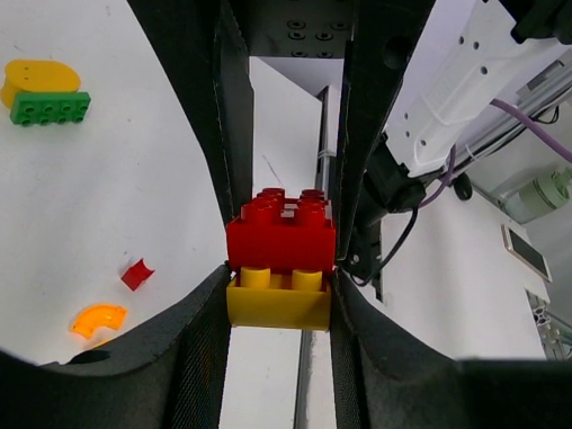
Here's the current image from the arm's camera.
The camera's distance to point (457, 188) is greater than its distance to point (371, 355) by 84 centimetres.
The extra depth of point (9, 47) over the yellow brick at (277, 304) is 31 centimetres.
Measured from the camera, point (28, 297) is 33 centimetres away.
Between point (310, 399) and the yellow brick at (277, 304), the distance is 33 centimetres.
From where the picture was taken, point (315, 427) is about 41 centimetres away.
